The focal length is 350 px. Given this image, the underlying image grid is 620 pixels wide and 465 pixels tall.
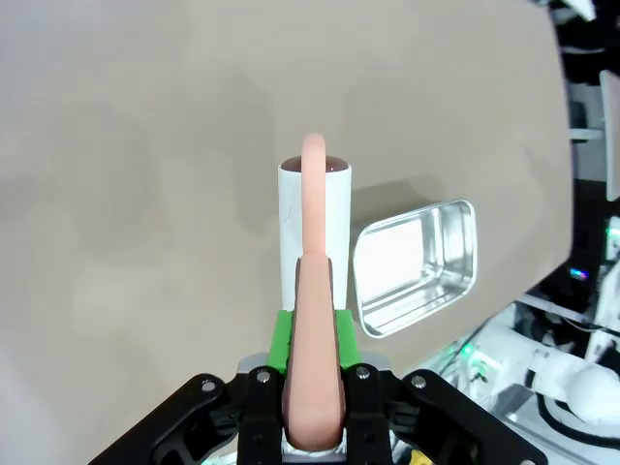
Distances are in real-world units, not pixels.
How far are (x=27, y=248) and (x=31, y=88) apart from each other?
145mm

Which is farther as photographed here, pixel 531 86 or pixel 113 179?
pixel 531 86

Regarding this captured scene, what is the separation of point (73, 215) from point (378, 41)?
0.376 metres

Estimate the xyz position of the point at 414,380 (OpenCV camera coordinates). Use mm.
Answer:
(33, 45, 101)

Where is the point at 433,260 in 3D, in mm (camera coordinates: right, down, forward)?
(169, 30, 457)

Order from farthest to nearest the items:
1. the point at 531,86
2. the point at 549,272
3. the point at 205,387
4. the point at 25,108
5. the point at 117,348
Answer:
the point at 549,272, the point at 531,86, the point at 117,348, the point at 25,108, the point at 205,387

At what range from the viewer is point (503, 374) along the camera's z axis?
70.7cm

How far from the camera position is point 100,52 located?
0.806 feet

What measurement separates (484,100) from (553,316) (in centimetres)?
227.6

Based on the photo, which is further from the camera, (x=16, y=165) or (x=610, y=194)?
(x=610, y=194)

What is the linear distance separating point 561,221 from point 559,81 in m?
0.317

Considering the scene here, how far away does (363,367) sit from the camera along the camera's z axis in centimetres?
10.9

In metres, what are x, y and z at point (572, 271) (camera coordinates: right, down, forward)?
(1.929, 0.248, 2.066)

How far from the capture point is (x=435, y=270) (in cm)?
45.9

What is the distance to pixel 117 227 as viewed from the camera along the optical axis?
11.15 inches

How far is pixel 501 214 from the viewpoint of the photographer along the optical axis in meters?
0.524

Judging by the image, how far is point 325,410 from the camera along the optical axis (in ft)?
0.305

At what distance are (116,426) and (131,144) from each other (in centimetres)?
29.2

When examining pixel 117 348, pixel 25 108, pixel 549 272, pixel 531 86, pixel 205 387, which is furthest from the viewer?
pixel 549 272

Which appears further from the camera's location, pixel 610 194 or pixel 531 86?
pixel 610 194

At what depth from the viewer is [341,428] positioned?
0.301ft

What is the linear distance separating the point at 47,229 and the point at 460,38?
1.859ft

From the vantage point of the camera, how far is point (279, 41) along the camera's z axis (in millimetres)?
318
